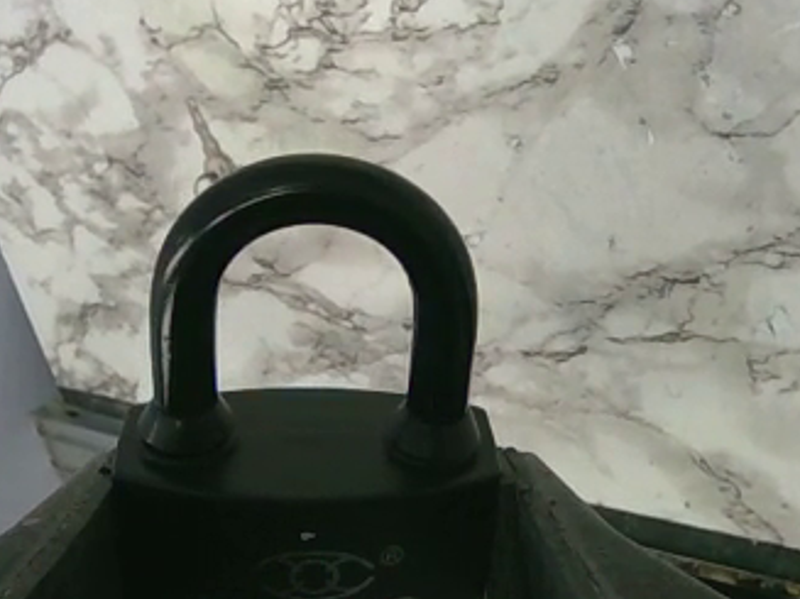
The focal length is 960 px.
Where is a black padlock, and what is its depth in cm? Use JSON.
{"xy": [307, 526], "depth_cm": 12.6}
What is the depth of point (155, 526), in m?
0.128
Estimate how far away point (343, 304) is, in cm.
43.2
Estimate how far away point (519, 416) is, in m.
0.390
